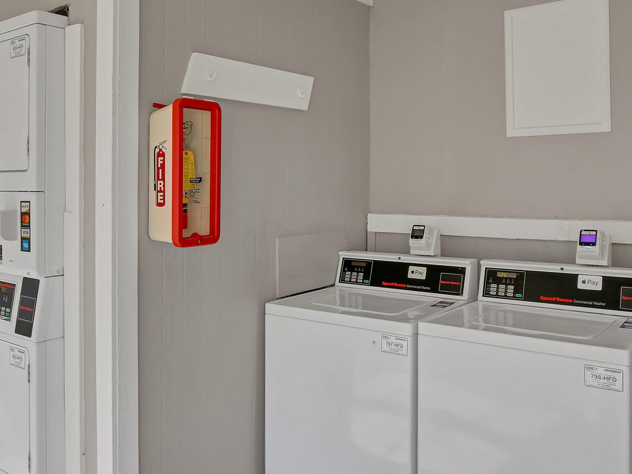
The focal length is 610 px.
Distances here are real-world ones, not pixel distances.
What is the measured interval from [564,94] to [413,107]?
2.32ft

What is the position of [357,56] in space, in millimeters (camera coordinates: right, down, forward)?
(204, -931, 3214)

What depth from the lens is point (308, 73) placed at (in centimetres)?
285

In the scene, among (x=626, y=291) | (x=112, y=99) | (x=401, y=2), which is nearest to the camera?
(x=112, y=99)

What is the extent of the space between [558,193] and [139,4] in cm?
195

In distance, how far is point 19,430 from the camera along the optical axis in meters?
2.07

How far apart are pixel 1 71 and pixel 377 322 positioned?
1.63 meters

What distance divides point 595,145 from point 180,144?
1.82 m

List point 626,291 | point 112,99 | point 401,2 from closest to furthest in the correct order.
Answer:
point 112,99 → point 626,291 → point 401,2

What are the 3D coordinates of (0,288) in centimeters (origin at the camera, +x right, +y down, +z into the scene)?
(-118, 19, 219)

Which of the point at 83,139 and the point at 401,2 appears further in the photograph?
the point at 401,2

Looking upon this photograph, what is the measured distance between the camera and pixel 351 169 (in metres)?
3.20

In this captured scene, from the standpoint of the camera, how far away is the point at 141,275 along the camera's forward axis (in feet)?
6.84

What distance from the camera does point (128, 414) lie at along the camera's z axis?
6.64 ft

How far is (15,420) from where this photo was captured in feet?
6.85

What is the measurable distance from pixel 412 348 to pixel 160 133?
1161mm

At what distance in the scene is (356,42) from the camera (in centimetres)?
320

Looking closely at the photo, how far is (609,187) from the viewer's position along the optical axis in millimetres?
2736

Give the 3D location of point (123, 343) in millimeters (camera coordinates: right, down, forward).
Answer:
(-647, 358, 2004)

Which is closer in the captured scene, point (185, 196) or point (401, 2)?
point (185, 196)

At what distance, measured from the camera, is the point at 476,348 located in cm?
210

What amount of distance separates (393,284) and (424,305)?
0.32 m

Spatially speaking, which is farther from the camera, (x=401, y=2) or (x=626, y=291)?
(x=401, y=2)
